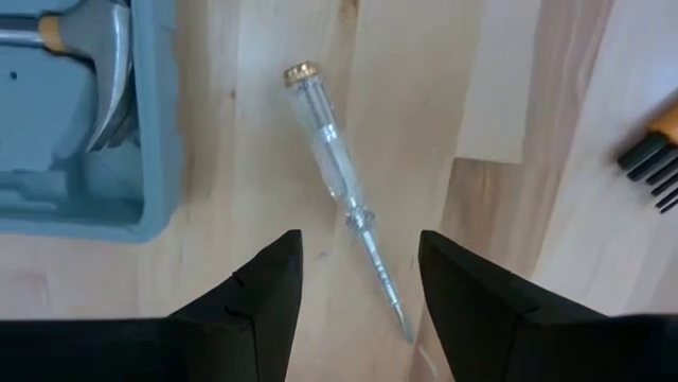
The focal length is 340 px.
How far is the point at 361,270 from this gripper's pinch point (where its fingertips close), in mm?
54

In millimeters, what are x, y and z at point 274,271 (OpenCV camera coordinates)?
(-14, 18, 76)

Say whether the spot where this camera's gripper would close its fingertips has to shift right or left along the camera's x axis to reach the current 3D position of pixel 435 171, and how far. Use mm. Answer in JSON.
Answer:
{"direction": "right", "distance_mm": 31}

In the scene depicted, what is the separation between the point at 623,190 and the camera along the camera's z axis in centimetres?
14.5

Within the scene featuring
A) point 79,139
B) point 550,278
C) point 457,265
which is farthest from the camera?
point 550,278

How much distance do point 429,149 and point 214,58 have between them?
95 mm

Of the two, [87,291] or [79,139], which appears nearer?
[79,139]

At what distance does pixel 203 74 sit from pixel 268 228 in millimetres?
70

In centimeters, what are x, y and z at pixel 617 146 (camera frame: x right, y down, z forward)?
(11.4, -1.8, 14.0)

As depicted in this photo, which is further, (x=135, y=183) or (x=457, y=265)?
(x=135, y=183)

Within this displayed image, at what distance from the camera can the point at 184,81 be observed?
0.14 meters

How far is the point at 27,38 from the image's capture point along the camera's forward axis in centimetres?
12.2

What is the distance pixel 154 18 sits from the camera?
115mm

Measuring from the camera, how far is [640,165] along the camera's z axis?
136mm

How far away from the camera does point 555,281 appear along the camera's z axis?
157 millimetres

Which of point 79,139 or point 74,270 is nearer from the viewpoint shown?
point 79,139

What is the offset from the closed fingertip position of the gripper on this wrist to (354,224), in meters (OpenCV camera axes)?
(-0.004, -0.004, 0.041)

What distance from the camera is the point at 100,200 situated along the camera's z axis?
14.4 cm

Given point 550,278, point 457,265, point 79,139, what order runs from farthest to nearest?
point 550,278, point 79,139, point 457,265

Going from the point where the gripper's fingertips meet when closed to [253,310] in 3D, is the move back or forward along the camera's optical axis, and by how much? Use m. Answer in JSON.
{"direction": "back", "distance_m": 0.048}

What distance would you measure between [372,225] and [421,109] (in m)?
0.05

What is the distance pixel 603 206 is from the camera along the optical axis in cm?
14.7

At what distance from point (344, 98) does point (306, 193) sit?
0.04 m

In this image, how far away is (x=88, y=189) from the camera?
14.6cm

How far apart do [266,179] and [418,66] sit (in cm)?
7.8

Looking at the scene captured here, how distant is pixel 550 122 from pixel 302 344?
0.495ft

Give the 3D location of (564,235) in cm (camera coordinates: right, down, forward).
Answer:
(9.9, 1.9, 15.1)
